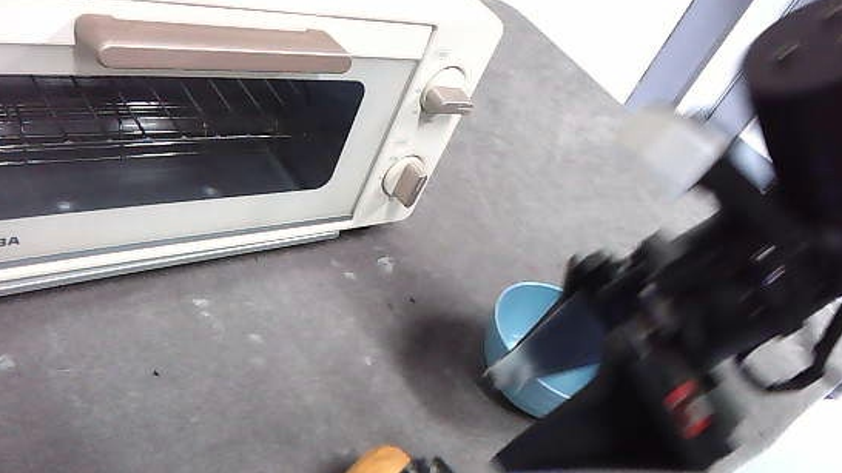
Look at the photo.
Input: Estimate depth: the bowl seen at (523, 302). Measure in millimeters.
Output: 550 millimetres
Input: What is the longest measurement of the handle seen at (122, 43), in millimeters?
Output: 133 millimetres
